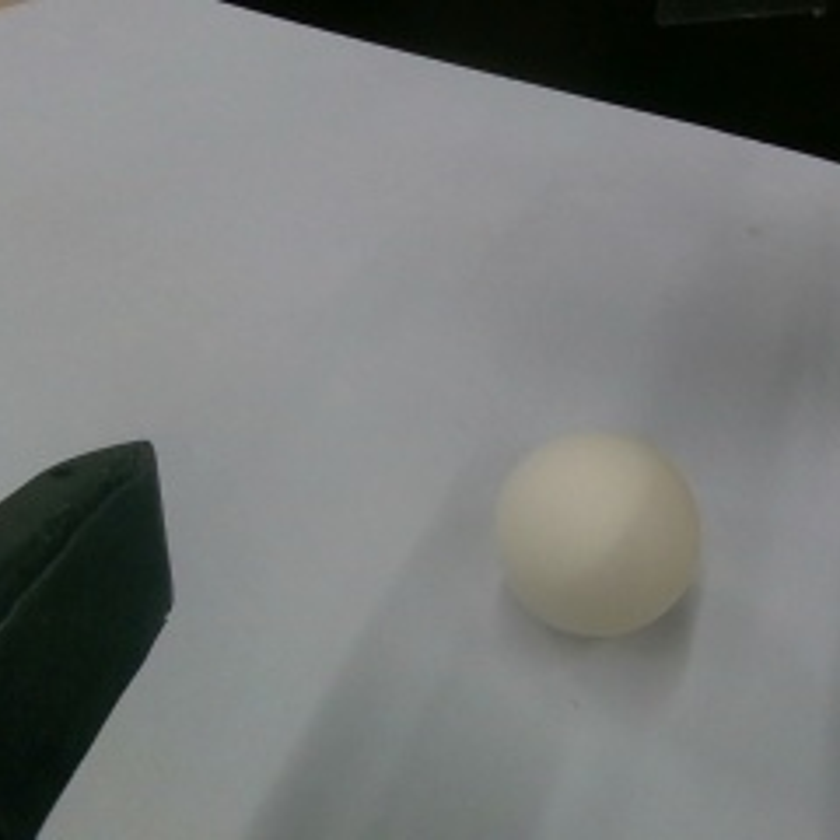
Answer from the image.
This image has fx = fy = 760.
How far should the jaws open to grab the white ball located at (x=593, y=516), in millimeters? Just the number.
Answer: 38
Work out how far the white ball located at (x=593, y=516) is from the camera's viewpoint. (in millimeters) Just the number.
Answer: 137
